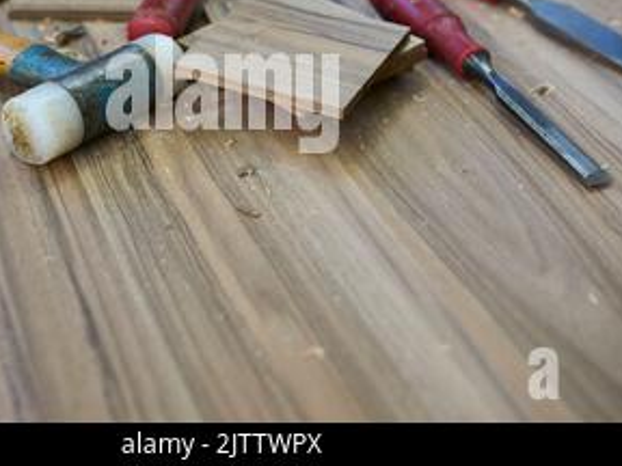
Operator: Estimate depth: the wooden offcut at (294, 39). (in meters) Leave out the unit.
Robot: 0.864
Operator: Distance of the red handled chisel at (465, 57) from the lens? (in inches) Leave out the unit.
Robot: 34.8
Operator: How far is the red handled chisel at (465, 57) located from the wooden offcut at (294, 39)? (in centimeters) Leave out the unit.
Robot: 9.9
